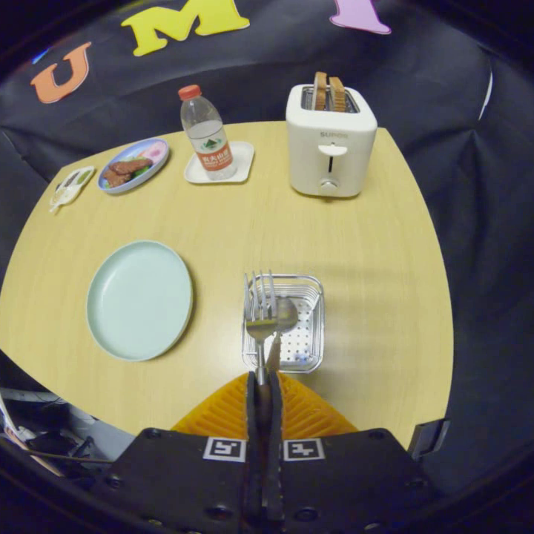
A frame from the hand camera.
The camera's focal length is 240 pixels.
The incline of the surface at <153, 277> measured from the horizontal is 3 degrees.
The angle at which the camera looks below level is 66 degrees.
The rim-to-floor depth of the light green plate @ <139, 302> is 2 centimeters.
